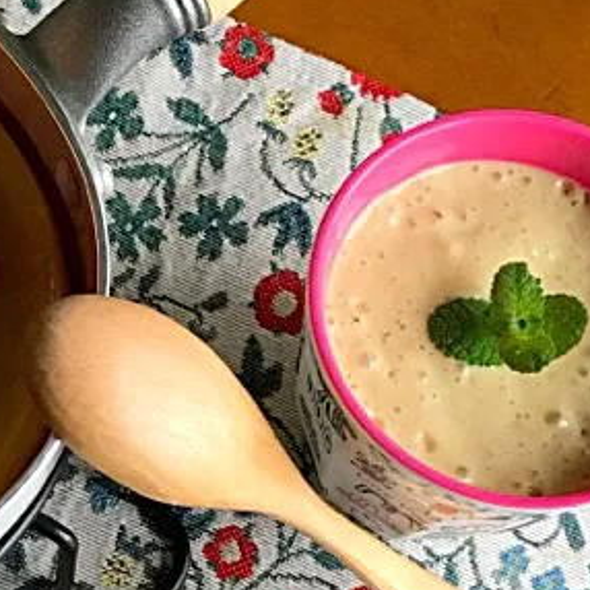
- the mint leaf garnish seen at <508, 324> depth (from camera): 24 inches
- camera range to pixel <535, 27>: 28 inches
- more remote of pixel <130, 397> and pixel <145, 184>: pixel <145, 184>
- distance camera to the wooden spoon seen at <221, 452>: 24 inches
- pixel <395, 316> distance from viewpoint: 24 inches
